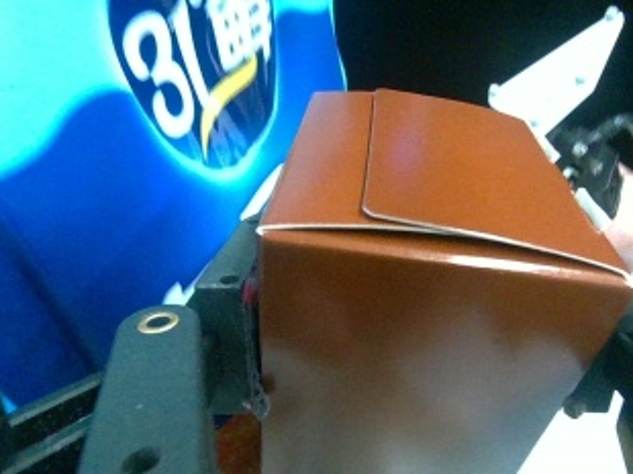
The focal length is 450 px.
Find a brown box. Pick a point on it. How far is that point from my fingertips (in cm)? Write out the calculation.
Where the fingertips would meet: at (393, 258), depth ≈ 11.4 cm
Brown box: at (446, 293), depth ≈ 6.8 cm
Ahead = object depth - fingertip depth = 6.8 - 11.4 = -4.6 cm
Right of the fingertips ≈ 0.4 cm
Down from the fingertips ≈ 0.2 cm
Total distance = √(ahead² + right² + down²) = √((-4.6)² + 0.4² + 0.2²) = 4.6 cm
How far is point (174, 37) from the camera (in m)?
0.106
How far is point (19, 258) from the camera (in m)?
0.072
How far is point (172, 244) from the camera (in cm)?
10.5
